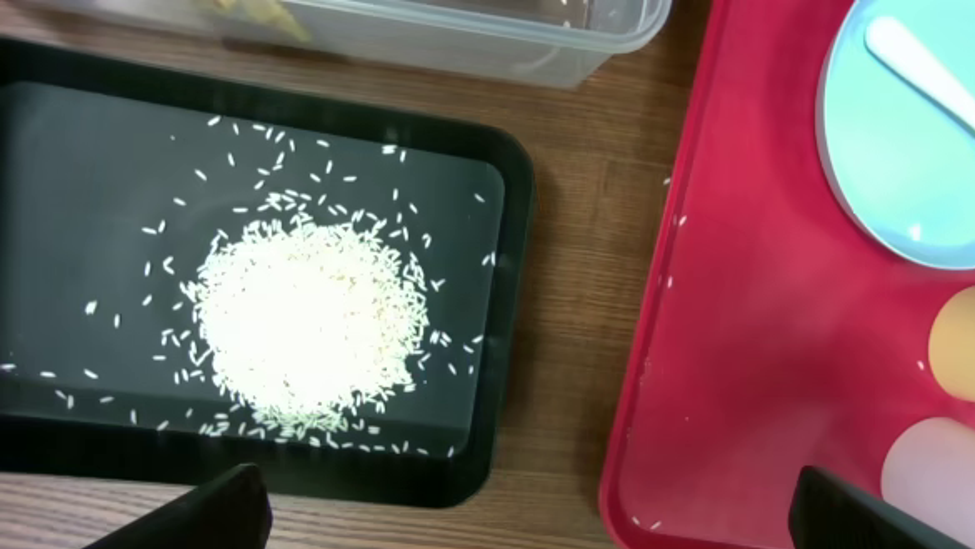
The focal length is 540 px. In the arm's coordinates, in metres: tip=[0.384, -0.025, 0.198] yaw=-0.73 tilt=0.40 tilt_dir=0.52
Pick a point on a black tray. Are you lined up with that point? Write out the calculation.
Black tray: at (109, 141)
Spot straight below the gripper: (483, 333)
Error right in the picture ≈ -0.184 m
Error up in the picture ≈ 0.096 m
Picture right, in the arm's axes = (cos(yaw), sin(yaw)) = (cos(-0.73), sin(-0.73)) = (0.745, -0.667)
Picture up, in the arm's axes = (-sin(yaw), cos(yaw)) = (0.667, 0.745)
Move = error right * picture right + error up * picture up = -0.184 * (0.745, -0.667) + 0.096 * (0.667, 0.745) = (-0.073, 0.194) m
Target = tip + move = (0.384, -0.025) + (-0.073, 0.194) = (0.311, 0.169) m
Distance to move = sqrt((-0.073)^2 + 0.194^2) = 0.207 m
Lined up (within 0.02 m)? 0.207 >= 0.02, so no
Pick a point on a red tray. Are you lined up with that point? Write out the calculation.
Red tray: at (779, 382)
Spot straight below the gripper: (483, 333)
Error right in the picture ≈ 0.180 m
Error up in the picture ≈ -0.032 m
Picture right, in the arm's axes = (cos(yaw), sin(yaw)) = (cos(-0.73), sin(-0.73)) = (0.745, -0.667)
Picture up, in the arm's axes = (-sin(yaw), cos(yaw)) = (0.667, 0.745)
Move = error right * picture right + error up * picture up = 0.180 * (0.745, -0.667) + (-0.032) * (0.667, 0.745) = (0.113, -0.144) m
Target = tip + move = (0.384, -0.025) + (0.113, -0.144) = (0.497, -0.169) m
Distance to move = sqrt(0.113^2 + (-0.144)^2) = 0.183 m
Lined up (within 0.02 m)? 0.183 >= 0.02, so no
